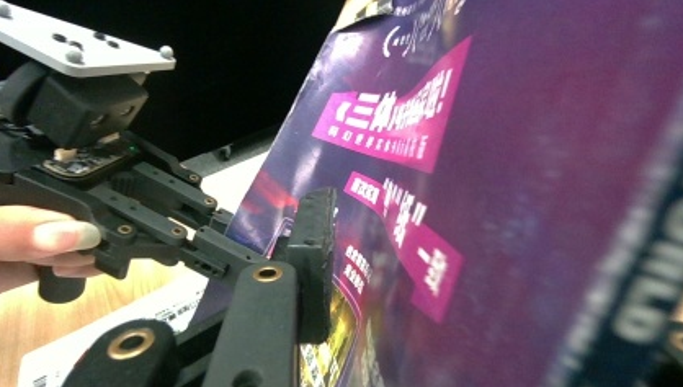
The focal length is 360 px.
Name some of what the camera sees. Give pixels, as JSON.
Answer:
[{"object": "cover", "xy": [504, 201]}]

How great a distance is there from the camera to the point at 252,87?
53.16 inches

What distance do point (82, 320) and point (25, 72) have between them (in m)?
0.21

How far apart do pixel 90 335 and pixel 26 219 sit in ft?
0.52

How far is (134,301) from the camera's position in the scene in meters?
0.28

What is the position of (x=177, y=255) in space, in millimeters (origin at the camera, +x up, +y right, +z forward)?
(-29, -78, 168)

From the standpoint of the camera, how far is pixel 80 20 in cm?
93.8

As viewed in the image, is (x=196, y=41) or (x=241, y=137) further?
(x=241, y=137)

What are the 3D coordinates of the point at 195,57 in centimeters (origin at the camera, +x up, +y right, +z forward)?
(44.7, -48.2, 116.7)

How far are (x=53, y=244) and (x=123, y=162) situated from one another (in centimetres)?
5.7

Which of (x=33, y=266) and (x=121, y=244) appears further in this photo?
(x=33, y=266)

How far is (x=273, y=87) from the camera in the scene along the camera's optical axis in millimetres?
1403

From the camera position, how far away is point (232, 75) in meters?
1.28

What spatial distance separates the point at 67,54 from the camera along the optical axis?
142 millimetres

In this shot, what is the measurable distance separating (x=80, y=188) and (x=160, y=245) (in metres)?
0.05

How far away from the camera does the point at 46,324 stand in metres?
0.28

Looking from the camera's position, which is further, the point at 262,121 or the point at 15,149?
the point at 262,121

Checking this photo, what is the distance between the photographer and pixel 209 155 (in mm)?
1616
